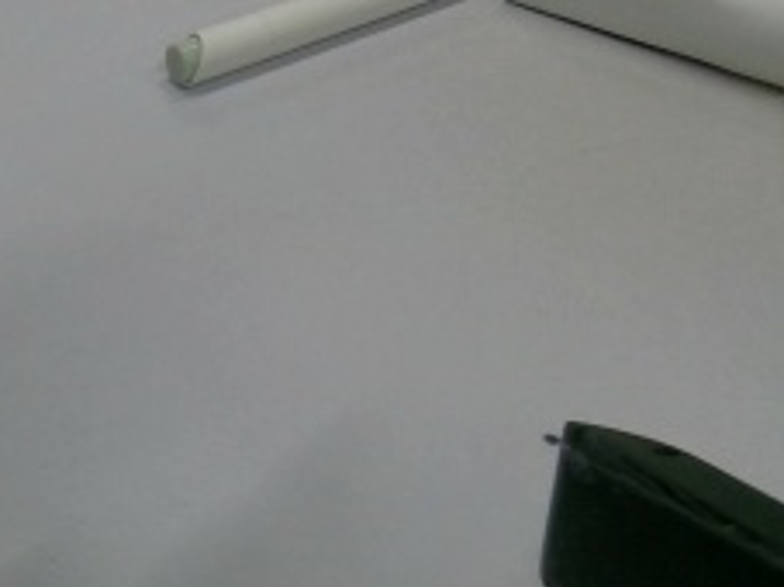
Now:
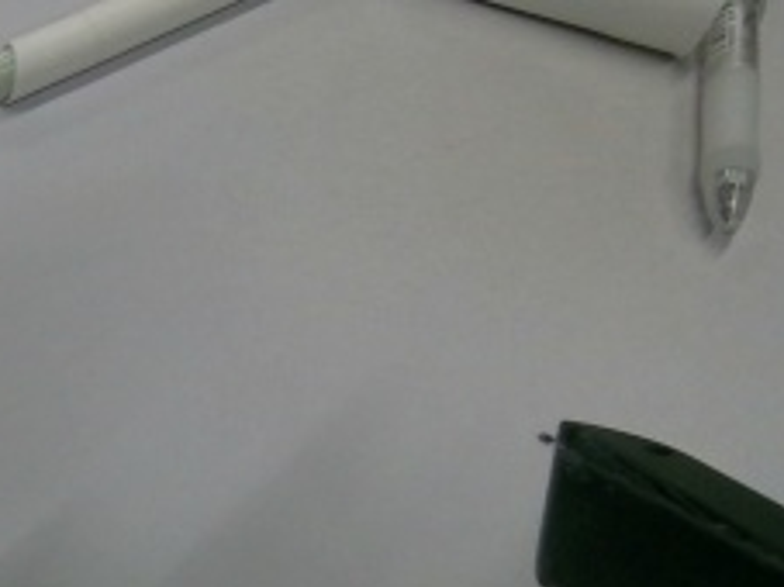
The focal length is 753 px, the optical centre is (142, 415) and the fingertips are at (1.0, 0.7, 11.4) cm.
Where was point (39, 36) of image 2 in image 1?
[223, 29]
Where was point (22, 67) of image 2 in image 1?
[207, 54]
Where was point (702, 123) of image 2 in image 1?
out of view
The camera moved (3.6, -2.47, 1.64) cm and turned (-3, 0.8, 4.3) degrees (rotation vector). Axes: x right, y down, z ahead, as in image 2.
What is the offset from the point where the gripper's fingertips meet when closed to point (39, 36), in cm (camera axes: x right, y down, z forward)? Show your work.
Same point in image 1: (223, 29)
Lens distortion: small
Without the rotation = (223, 29) rotated by (3, -0.8, -4.3) degrees = (183, -26)
Parallax in x = 183 - 39 = 144 px
Pixels from centre = 183 - 142 = 41 px
Depth = (focal length · move right - pixels from centre · move ahead) / parallax = (753 · 3.6 - 41 · 1.64) / 144 = (2710.8 - 67.24) / 144 = 2643.56 / 144 = 18.4 cm
Right of the camera = (x - centre x) · depth / focal length = (39 - 142) · 18.4 / 753 = -2.5 cm
Down from the camera = (y - centre y) · depth / focal length = (36 - 415) · 18.4 / 753 = -9.3 cm
From the fingertips = (right, down, depth) - fingertips = (-2.5, -9.3, 18.4) - (1.0, 0.7, 11.4) = (-3.5, -10.0, 7.0) cm
Would the fingertips close on that exact spot? no
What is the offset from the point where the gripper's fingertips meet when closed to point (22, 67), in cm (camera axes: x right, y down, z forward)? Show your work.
Same point in image 1: (207, 54)
Lens distortion: small
Without the rotation = (207, 54) rotated by (3, -0.8, -4.3) degrees = (169, 1)
Parallax in x = 169 - 22 = 147 px
Pixels from centre = 169 - 142 = 27 px
Depth = (focal length · move right - pixels from centre · move ahead) / parallax = (753 · 3.6 - 27 · 1.64) / 147 = (2710.8 - 44.28) / 147 = 2666.52 / 147 = 18.1 cm
Right of the camera = (x - centre x) · depth / focal length = (22 - 142) · 18.1 / 753 = -2.9 cm
Down from the camera = (y - centre y) · depth / focal length = (67 - 415) · 18.1 / 753 = -8.4 cm
From the fingertips = (right, down, depth) - fingertips = (-2.9, -8.4, 18.1) - (1.0, 0.7, 11.4) = (-3.9, -9.1, 6.7) cm
Would the fingertips close on that exact spot? no
